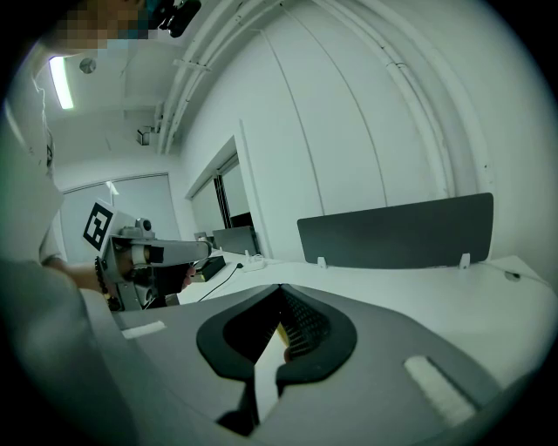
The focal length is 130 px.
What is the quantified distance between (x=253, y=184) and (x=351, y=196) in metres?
0.67

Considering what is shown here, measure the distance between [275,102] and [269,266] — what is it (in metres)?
1.04

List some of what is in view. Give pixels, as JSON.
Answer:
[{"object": "container", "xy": [282, 335]}]

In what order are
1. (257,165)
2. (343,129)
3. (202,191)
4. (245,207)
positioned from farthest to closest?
(202,191), (245,207), (257,165), (343,129)

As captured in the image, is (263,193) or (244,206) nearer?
(263,193)

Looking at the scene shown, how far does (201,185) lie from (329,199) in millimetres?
2147

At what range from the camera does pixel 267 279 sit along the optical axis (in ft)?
2.07

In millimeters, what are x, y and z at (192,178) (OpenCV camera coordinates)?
(-1488, -727, 1927)

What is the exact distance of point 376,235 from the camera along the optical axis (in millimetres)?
423

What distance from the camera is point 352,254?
1.647 ft

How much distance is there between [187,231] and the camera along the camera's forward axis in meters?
2.42

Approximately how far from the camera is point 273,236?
3.105ft

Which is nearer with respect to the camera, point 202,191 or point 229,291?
point 229,291

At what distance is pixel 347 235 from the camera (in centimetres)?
49.6

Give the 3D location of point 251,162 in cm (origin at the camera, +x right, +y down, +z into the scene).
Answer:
(-21.6, -44.0, 92.7)

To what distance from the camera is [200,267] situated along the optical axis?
758 mm

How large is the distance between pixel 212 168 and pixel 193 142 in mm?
811

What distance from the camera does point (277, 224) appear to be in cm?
89.2
